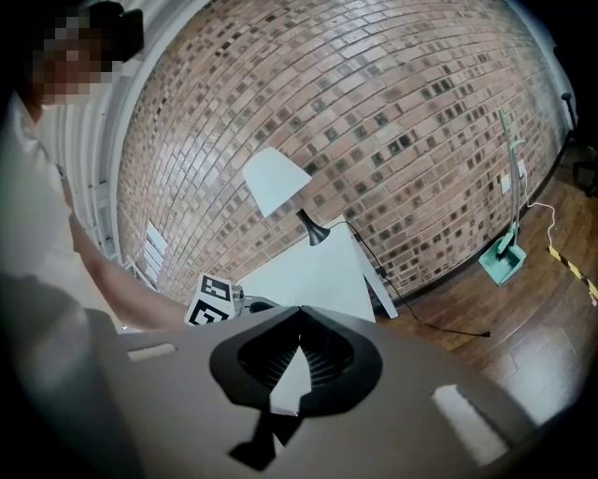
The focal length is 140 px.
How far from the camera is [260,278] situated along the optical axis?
651 mm

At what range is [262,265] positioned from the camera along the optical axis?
805mm

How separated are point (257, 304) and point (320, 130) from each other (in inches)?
23.66

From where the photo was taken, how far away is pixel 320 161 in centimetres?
51.4

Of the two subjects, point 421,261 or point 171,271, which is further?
point 171,271

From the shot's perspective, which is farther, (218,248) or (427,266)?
(218,248)

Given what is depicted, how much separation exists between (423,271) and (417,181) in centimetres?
51.1

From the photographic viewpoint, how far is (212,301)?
172 mm

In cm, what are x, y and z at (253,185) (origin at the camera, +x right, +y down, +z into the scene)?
(-14.8, -16.7, 42.4)

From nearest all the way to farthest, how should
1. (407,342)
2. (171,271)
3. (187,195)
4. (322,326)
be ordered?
(407,342)
(322,326)
(187,195)
(171,271)

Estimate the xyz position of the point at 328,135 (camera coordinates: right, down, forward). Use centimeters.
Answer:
(10.8, -39.0, 46.2)

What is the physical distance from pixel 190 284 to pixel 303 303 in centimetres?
140.0

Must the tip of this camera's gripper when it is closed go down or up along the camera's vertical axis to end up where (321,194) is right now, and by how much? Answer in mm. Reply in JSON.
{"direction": "up", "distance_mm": 236}

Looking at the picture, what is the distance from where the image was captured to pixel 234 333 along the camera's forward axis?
0.062 m

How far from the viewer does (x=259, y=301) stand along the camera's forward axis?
0.275m

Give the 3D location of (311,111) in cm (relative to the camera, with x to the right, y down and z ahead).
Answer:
(4.4, -47.8, 42.9)

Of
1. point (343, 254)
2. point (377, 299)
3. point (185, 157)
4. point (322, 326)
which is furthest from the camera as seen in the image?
point (377, 299)

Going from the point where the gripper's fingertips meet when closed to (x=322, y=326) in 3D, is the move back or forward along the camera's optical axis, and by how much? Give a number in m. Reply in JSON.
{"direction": "back", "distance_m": 0.030}

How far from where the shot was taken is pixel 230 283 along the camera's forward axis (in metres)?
0.247

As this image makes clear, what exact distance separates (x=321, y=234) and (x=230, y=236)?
1.773ft

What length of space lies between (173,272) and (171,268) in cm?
6.5

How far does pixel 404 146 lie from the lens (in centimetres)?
41.8

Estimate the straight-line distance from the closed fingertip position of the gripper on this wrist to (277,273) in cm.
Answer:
46.7

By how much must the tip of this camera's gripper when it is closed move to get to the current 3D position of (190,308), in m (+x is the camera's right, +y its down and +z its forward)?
(-0.154, 0.050, 0.056)

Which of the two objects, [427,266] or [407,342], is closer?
[407,342]

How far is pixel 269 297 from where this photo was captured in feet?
1.432

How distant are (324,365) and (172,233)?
127.6 centimetres
